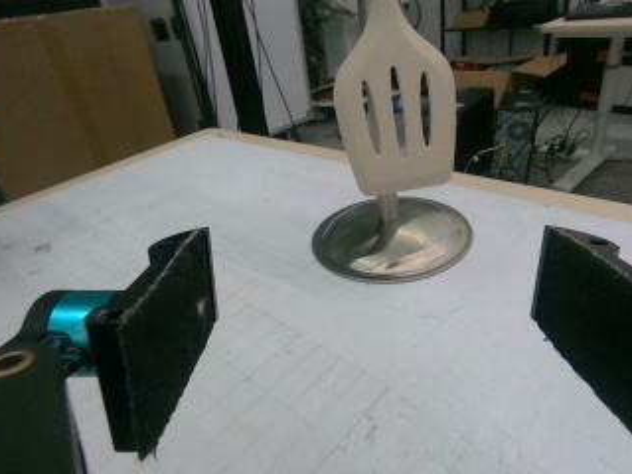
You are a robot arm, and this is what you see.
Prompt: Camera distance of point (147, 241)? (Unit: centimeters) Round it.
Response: 47 centimeters.

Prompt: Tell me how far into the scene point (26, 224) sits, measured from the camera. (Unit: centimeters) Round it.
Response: 56 centimeters.

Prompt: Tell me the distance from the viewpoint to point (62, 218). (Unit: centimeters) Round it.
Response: 56 centimeters.

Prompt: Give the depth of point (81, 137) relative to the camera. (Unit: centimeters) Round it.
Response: 181 centimeters.

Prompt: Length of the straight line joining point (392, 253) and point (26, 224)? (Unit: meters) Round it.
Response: 0.48 meters.

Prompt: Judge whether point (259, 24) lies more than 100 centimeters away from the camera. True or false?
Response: True.

